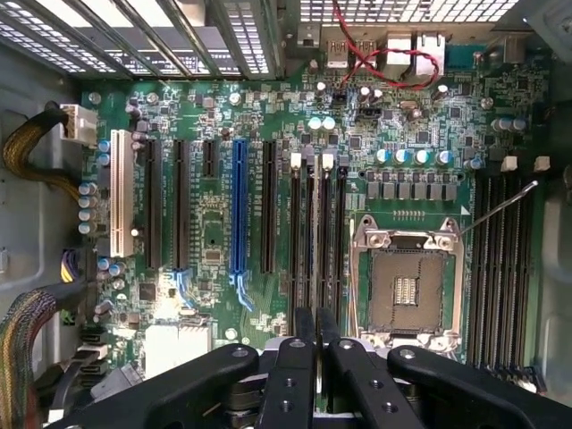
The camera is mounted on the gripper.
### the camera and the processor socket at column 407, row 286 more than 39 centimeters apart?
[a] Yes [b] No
[b]

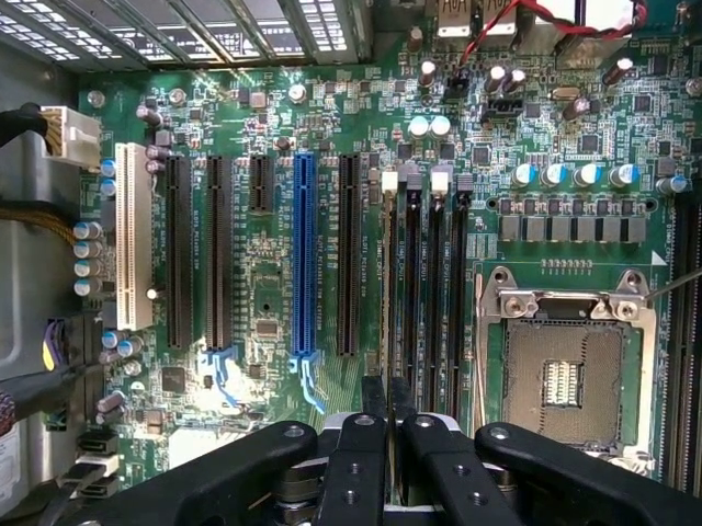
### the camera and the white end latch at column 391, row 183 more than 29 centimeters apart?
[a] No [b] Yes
[a]

